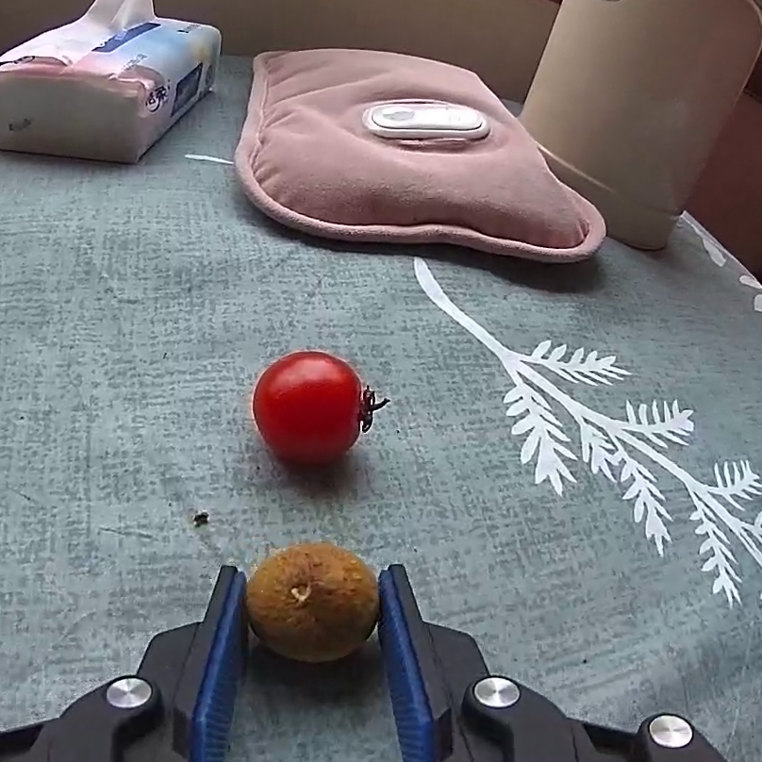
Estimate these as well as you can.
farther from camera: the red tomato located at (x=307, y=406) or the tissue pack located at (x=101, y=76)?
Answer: the tissue pack
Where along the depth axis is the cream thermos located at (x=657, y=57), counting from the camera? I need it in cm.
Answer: 21.9 centimetres
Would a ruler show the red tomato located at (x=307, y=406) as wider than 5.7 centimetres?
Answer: nope
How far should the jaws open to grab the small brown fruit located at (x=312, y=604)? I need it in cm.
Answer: 2.6 centimetres
